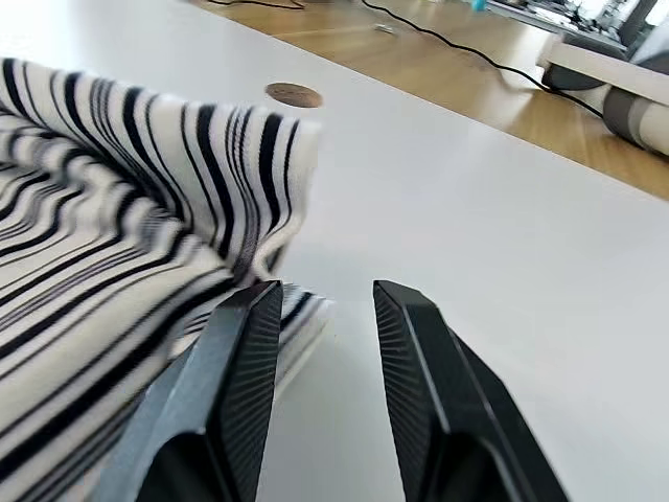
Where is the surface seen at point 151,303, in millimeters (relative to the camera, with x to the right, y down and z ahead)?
(-55, 10, 97)

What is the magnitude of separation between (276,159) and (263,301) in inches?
1.80

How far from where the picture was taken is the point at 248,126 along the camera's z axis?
9.6cm

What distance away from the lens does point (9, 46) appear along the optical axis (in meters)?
0.228

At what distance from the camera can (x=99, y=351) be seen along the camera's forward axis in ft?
0.287

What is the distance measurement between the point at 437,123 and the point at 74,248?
30.1cm

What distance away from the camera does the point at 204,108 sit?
9.9cm

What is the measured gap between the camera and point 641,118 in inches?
14.16

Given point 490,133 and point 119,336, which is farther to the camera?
point 490,133

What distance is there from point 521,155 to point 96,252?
0.328 meters

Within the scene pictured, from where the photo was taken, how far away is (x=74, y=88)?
113 millimetres

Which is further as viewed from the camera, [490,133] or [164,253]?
[490,133]

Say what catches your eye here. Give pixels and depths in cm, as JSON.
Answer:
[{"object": "striped cloth", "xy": [115, 208], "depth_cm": 11.5}]

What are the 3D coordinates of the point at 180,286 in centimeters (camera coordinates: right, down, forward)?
(-4.9, 0.5, 10.3)

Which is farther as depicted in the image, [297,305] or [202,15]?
[202,15]

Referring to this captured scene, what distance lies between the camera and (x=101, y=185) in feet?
0.392

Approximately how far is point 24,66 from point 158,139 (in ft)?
0.221

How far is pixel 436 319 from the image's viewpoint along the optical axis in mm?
72
